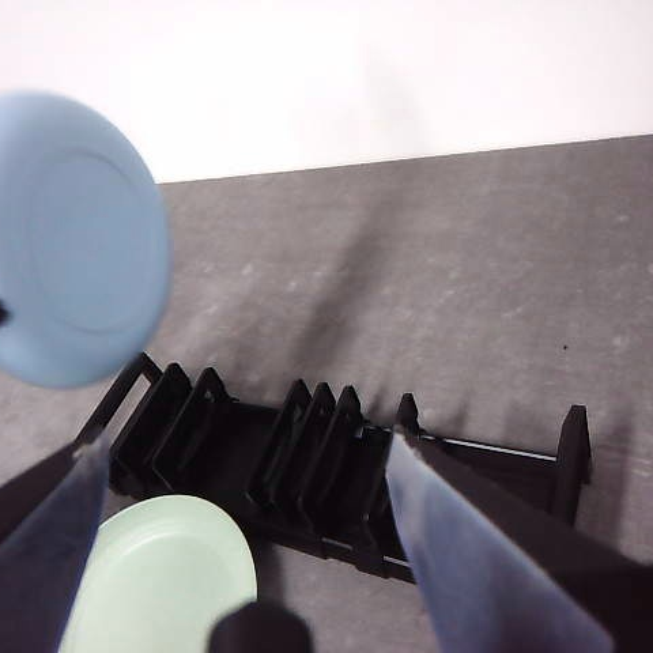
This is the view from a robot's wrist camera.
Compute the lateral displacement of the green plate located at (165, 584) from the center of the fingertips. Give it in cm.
7.0 centimetres to the left
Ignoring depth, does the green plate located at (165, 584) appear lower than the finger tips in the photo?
yes
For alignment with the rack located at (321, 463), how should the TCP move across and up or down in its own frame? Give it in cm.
5.2 centimetres to the right, 17.9 centimetres down
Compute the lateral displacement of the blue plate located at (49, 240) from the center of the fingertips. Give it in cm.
12.5 centimetres to the left
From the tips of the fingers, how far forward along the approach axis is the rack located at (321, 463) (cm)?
25.8 centimetres
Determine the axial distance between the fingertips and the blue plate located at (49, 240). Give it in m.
0.263 metres
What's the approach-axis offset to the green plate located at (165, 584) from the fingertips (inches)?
11.2 inches
